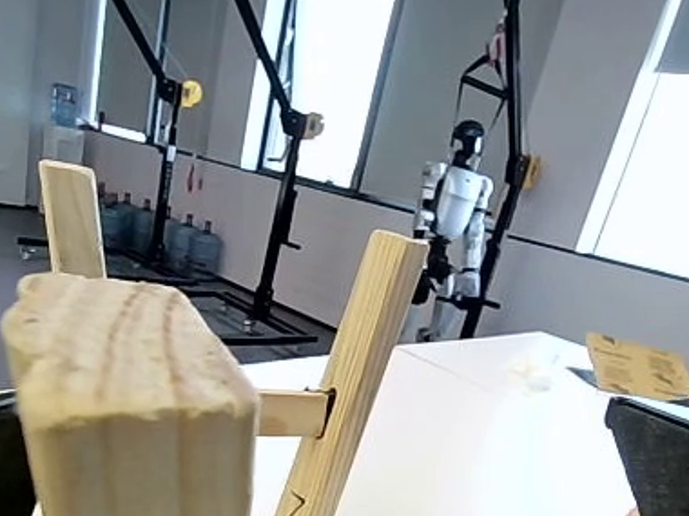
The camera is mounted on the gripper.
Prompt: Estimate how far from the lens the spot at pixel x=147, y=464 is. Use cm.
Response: ~7.0 centimetres

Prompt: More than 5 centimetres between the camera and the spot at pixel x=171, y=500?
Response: yep

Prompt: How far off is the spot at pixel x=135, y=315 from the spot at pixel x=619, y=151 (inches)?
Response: ~110.4 inches

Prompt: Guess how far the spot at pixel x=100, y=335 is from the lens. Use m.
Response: ~0.081 metres

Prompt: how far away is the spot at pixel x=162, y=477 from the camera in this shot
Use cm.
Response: ~7.0 centimetres

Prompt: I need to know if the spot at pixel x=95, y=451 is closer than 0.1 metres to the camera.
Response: yep

